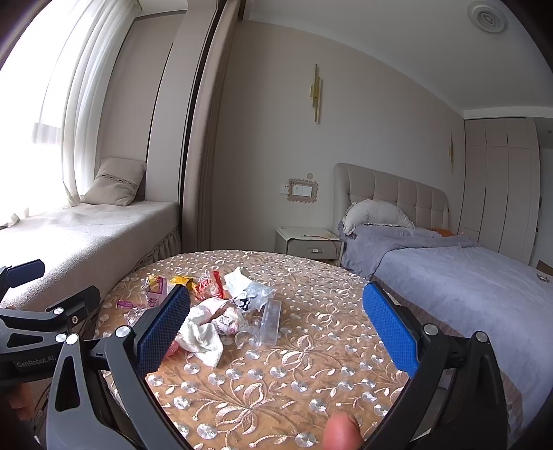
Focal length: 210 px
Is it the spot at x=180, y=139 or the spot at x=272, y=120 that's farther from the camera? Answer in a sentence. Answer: Of the spot at x=180, y=139 and the spot at x=272, y=120, the more remote from the camera is the spot at x=272, y=120.
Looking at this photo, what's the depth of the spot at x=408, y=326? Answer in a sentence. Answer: The scene depth at the spot at x=408, y=326 is 6.8 centimetres.
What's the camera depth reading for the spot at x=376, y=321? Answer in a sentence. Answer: The spot at x=376, y=321 appears at a camera distance of 9.2 centimetres.
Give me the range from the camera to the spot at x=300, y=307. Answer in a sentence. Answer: The picture puts the spot at x=300, y=307 at a depth of 48.2 centimetres.
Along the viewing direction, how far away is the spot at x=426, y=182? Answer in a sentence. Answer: The picture puts the spot at x=426, y=182 at a depth of 216.4 centimetres.
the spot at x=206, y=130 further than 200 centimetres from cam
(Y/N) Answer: N.
